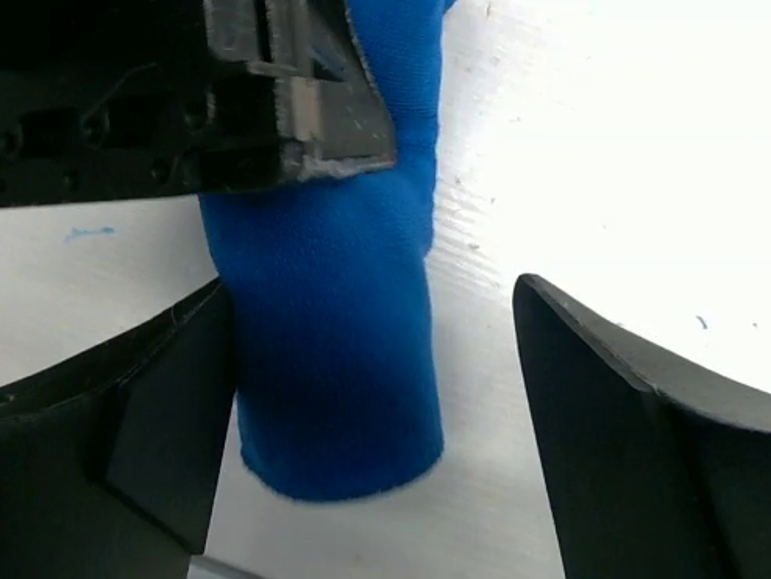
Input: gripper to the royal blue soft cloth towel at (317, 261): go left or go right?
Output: Left.
